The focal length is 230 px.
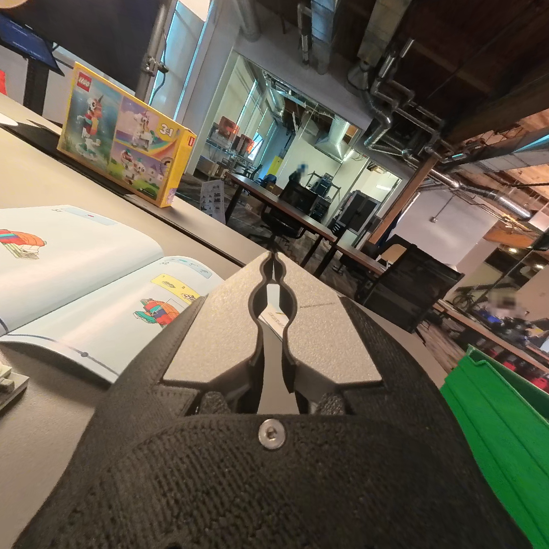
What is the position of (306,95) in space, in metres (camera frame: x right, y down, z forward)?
(0.584, -3.308, 4.260)

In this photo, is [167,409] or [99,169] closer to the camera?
[167,409]

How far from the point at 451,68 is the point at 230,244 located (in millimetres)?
4311

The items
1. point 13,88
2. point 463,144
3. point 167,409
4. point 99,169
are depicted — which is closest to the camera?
point 167,409

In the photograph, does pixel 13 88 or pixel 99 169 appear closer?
pixel 99 169

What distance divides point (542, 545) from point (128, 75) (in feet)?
8.001

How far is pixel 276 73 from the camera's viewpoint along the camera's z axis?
420.9cm

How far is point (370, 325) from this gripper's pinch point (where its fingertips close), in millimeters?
85

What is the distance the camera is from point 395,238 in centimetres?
227.8

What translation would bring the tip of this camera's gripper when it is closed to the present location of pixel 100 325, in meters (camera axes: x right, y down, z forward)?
(-0.116, 0.048, 0.000)

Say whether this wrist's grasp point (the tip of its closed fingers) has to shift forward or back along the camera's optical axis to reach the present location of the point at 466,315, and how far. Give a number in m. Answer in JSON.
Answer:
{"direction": "forward", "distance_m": 2.402}

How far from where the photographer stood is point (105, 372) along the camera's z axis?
133 mm

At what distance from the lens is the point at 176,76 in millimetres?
4064

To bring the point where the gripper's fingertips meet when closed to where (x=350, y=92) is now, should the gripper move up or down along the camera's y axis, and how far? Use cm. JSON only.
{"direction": "up", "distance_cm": 326.4}

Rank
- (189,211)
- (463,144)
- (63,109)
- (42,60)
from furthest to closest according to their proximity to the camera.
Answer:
(463,144) → (63,109) → (42,60) → (189,211)

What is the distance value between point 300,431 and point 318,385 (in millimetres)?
18

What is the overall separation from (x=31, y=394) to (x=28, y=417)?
0.040ft

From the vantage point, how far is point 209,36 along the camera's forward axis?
4.074 meters

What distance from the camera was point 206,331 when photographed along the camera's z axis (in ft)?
0.265

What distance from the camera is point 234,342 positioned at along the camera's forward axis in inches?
3.00

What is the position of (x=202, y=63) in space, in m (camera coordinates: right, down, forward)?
(-1.320, -3.890, 4.244)

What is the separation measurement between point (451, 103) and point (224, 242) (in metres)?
5.354

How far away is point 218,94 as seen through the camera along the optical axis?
451.5 centimetres

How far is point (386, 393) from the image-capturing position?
62 mm

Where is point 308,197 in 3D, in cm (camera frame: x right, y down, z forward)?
(45.6, -103.6, 309.7)

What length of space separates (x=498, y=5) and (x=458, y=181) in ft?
8.698
